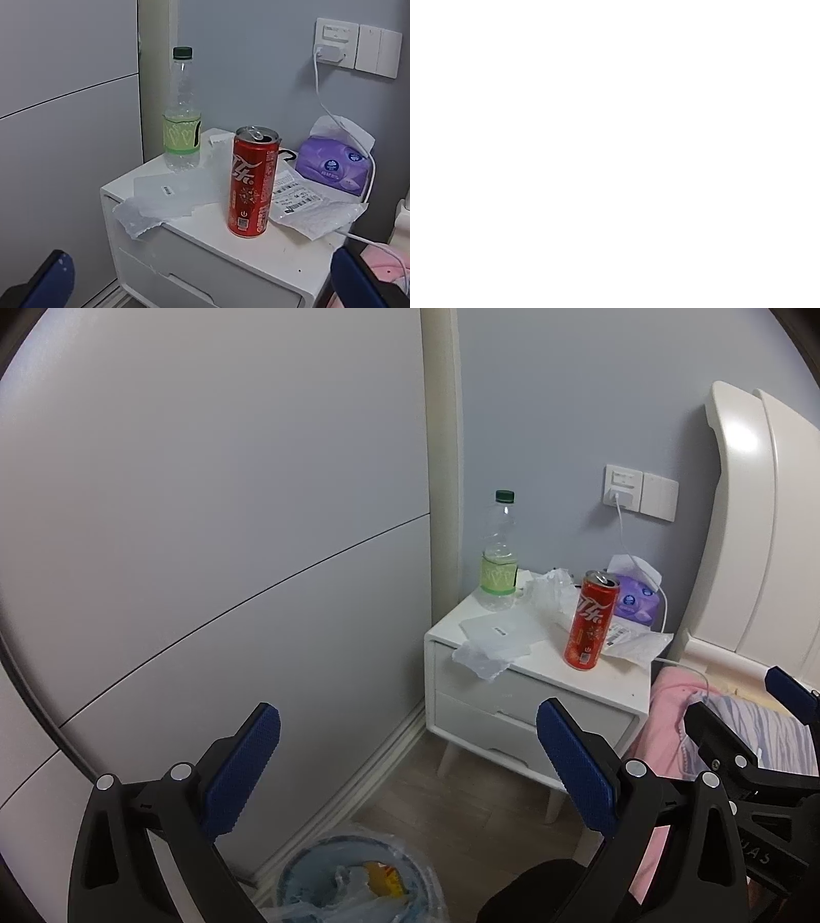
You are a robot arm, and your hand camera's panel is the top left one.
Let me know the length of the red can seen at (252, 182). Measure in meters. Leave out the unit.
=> 0.146
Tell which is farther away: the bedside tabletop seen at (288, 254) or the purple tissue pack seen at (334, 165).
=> purple tissue pack
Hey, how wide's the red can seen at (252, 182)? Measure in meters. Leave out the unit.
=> 0.053
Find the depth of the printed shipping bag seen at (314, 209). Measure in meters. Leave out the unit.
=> 0.425
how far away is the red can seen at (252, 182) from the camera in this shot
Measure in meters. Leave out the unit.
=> 0.376
